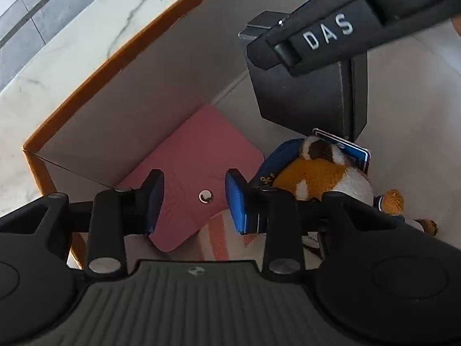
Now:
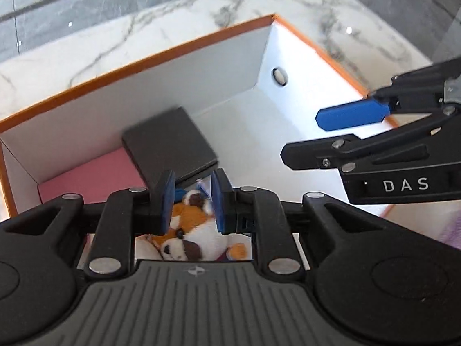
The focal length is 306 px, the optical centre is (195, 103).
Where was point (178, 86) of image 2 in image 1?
[248, 10]
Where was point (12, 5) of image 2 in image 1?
[24, 7]
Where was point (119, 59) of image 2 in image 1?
[155, 8]
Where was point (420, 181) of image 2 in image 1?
on the gripper
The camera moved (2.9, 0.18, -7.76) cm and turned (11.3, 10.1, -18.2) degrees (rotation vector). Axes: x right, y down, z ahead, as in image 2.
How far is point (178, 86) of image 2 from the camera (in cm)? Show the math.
Match in image 1: (248, 10)
Lens distortion: too large to triangulate
Depth ≈ 29.7 cm
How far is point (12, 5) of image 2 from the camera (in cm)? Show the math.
Match in image 1: (24, 7)
Lens distortion: too large to triangulate
Depth ≈ 123.7 cm
